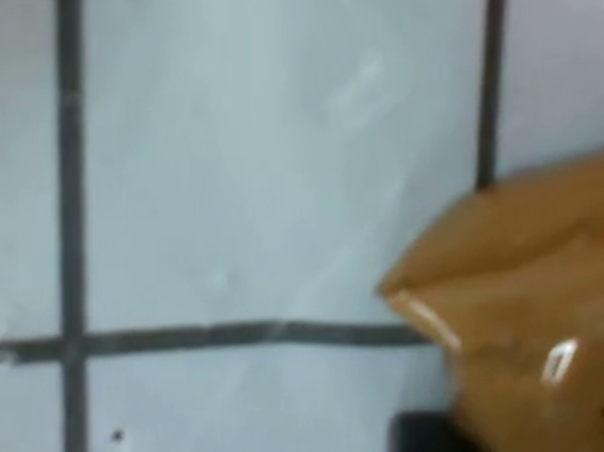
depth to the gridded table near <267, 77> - 4 in
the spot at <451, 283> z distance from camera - 4 in
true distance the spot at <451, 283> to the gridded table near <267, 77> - 1 in
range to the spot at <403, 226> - 5 in
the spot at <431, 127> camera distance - 5 in
